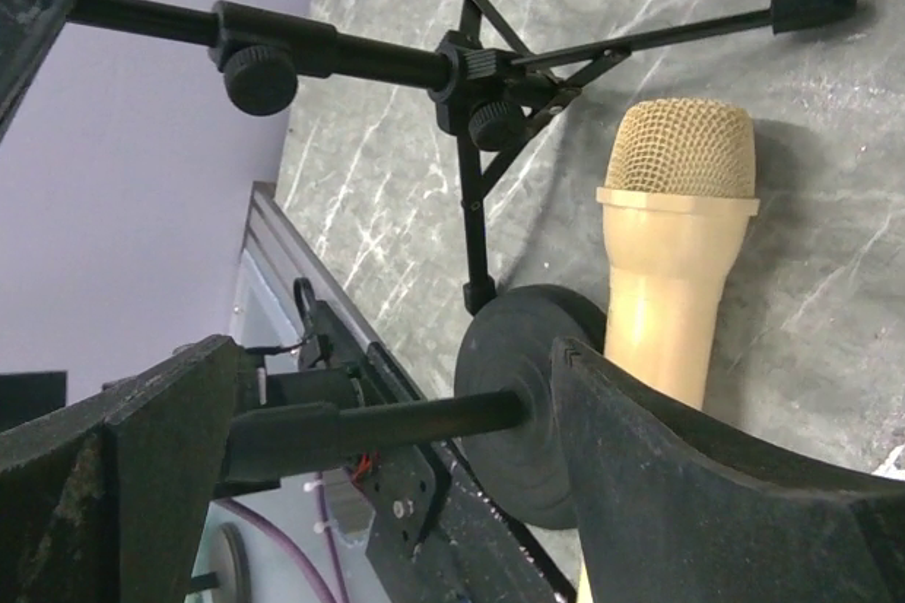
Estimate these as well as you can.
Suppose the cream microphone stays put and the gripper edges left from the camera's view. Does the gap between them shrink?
no
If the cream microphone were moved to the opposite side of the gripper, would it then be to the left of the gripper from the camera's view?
yes
